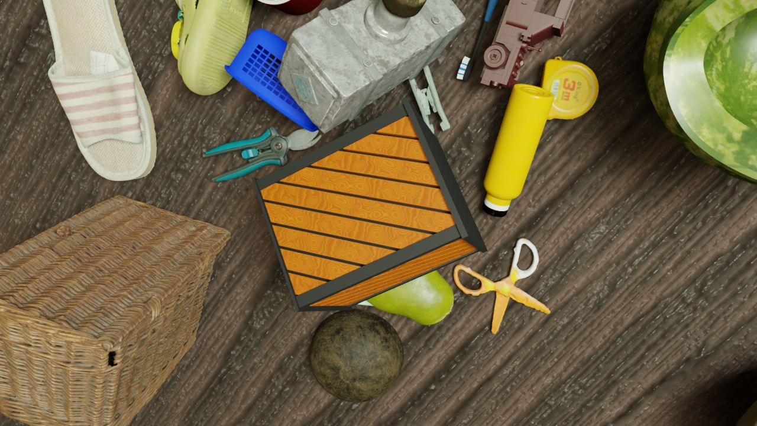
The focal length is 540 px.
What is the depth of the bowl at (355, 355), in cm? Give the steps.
Edges: (309, 355), (403, 355)
Actual size across the view ~ 11.7 cm
Size in the image = 403 - 309 = 94 px
Distance from the camera = focal length * actual size / size in the image = 540 * 11.7 / 94 = 67.2 cm
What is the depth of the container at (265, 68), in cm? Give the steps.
Edges: (231, 63), (318, 129)
Actual size across the view ~ 11.8 cm
Size in the image = sqrt((318 - 231)**2 + (129 - 63)**2) = 109 px
Distance from the camera = focal length * actual size / size in the image = 540 * 11.8 / 109 = 58.5 cm
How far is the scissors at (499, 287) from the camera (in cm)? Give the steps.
Edges: (455, 285), (537, 251)
Actual size across the view ~ 10.6 cm
Size in the image = sqrt((537 - 455)**2 + (285 - 251)**2) = 89 px
Distance from the camera = focal length * actual size / size in the image = 540 * 10.6 / 89 = 64.3 cm
